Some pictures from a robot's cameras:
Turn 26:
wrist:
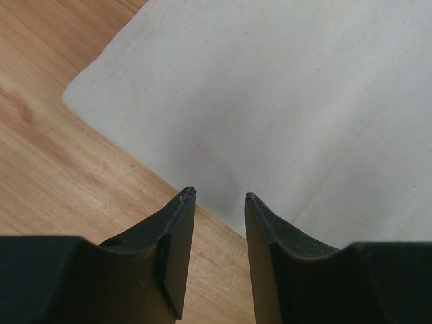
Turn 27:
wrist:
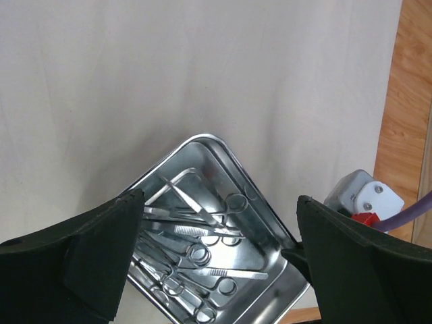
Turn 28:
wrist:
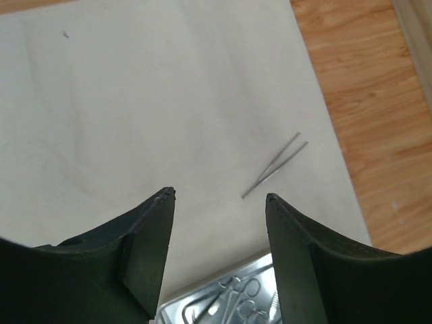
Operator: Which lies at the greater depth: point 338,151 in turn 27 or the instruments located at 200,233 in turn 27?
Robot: Point 338,151 in turn 27
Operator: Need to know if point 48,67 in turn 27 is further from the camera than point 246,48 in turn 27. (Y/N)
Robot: N
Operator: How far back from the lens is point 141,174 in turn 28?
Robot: Approx. 38.7 centimeters
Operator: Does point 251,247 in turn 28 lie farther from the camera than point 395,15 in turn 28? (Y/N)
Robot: N
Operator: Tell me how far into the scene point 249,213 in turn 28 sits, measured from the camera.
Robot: Approx. 40.5 centimeters
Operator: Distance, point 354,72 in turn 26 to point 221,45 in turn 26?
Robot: Approx. 9.4 centimeters
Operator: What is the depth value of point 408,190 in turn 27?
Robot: Approx. 57.2 centimeters
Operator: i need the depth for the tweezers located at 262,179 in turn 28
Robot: Approx. 41.1 centimeters
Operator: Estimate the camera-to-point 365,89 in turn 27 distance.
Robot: Approx. 47.5 centimeters
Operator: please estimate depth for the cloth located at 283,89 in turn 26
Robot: Approx. 17.7 centimeters
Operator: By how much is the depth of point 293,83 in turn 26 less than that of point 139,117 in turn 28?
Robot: 21.5 centimeters
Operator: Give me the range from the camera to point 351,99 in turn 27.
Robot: Approx. 45.8 centimeters
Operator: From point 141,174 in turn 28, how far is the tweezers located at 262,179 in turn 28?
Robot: Approx. 18.3 centimeters
